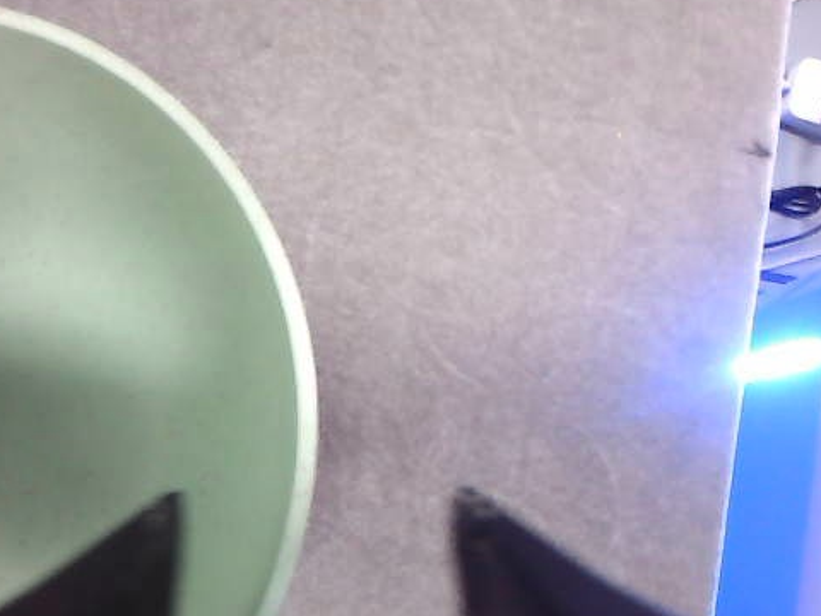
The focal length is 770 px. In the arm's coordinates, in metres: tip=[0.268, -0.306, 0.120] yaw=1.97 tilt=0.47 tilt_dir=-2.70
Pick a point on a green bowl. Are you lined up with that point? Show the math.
Green bowl: at (35, 324)
Where the gripper would land: (320, 508)
Error right in the image ≈ -0.080 m
Error up in the image ≈ 0.046 m
Image right, in the arm's axes = (cos(yaw), sin(yaw)) = (cos(1.97), sin(1.97)) = (-0.389, 0.921)
Image up, in the arm's axes = (-sin(yaw), cos(yaw)) = (-0.921, -0.389)
Move = error right × image right + error up × image up = -0.080 × (-0.389, 0.921) + 0.046 × (-0.921, -0.389) = (-0.011, -0.092) m
Goal = tip + move = (0.268, -0.306) + (-0.011, -0.092) = (0.257, -0.398) m
Length of the move = √((-0.011)² + (-0.092)²) = 0.093 m
Lined up (within 0.02 m)? 0.093 ≥ 0.02, so no
